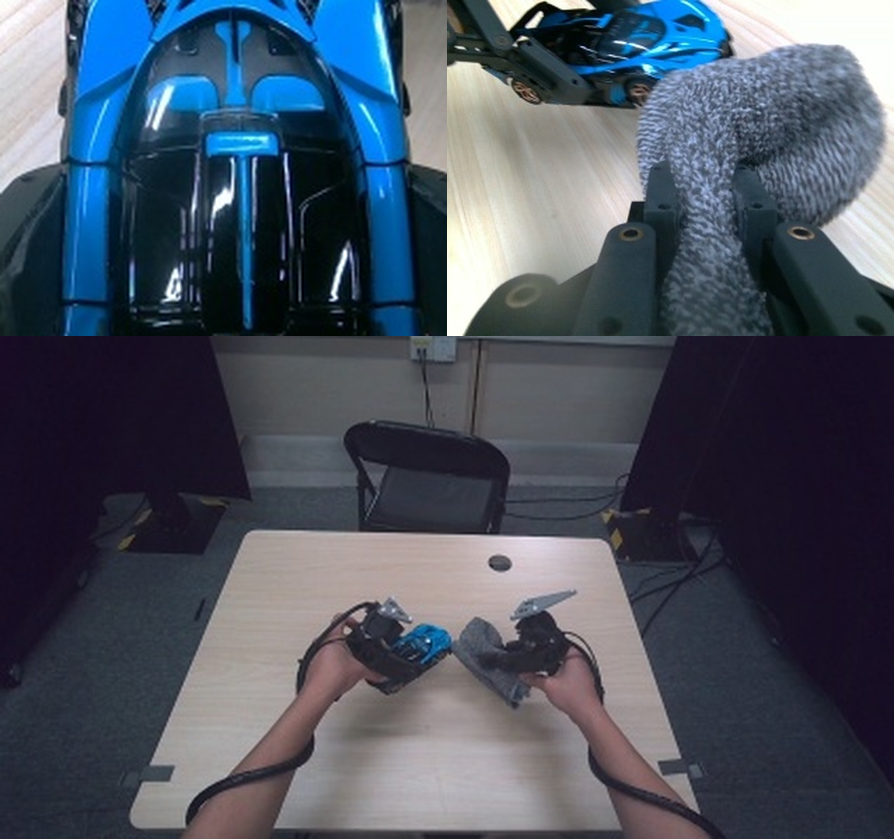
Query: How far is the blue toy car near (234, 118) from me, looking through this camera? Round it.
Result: about 8 centimetres
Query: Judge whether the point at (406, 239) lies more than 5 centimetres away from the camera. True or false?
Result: true
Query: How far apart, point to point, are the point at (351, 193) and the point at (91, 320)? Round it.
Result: about 4 centimetres
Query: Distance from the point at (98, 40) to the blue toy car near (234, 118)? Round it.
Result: about 3 centimetres
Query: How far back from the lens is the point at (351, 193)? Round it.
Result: about 8 centimetres
